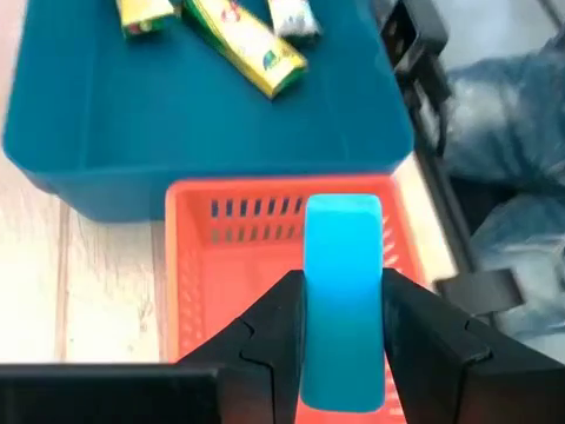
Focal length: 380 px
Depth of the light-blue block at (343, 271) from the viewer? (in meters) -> Approximately 0.096 meters.
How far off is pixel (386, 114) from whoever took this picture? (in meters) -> 0.206 meters or so.
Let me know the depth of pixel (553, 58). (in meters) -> The depth is 0.505 meters.
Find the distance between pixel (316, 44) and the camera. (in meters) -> Looks like 0.300 meters.
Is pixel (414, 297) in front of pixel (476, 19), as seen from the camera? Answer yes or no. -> yes
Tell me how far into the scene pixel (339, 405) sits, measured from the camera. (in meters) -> Maybe 0.091 meters.
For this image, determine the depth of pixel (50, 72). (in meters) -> About 0.211 meters from the camera.
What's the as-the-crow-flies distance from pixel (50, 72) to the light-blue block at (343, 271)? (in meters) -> Around 0.203 meters.
